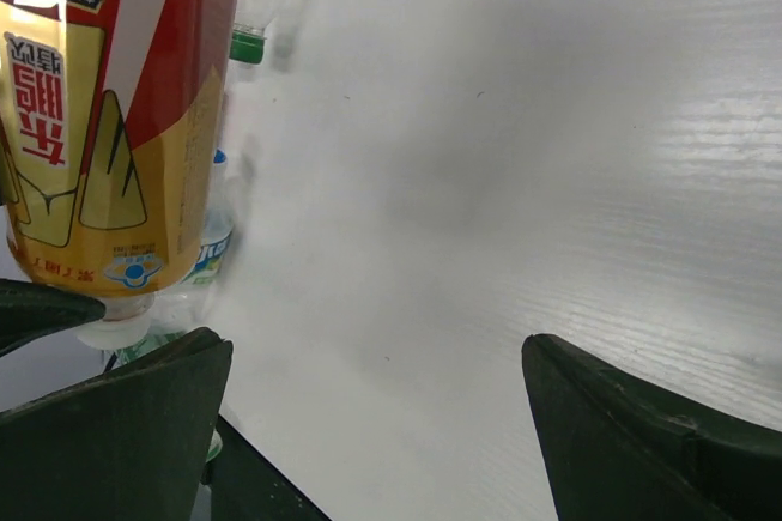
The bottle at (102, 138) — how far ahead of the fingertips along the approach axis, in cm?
3.9 centimetres

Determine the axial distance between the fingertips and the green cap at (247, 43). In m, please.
0.272 metres

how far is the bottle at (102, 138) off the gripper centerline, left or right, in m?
left 0.076 metres

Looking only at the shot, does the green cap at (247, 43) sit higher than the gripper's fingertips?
yes

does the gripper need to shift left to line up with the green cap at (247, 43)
yes

